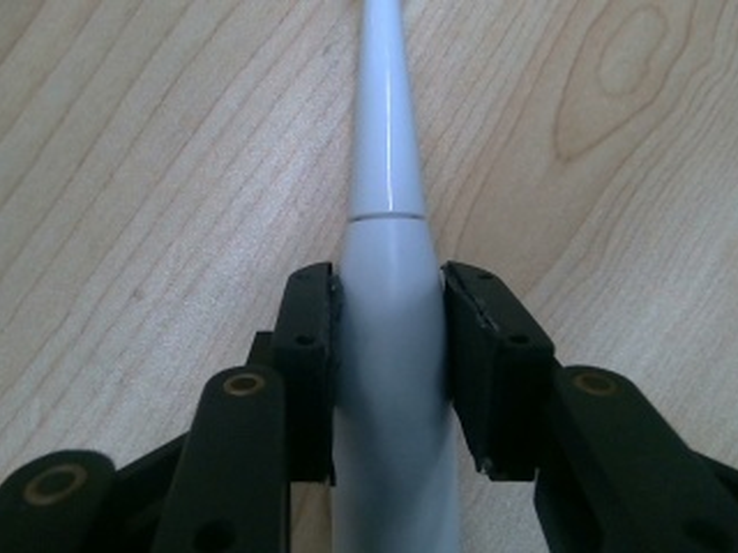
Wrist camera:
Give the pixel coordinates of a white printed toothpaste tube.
I don't see a white printed toothpaste tube.

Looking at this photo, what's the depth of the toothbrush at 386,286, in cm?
8.7 cm

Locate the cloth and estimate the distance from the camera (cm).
I can't find the cloth in this picture.

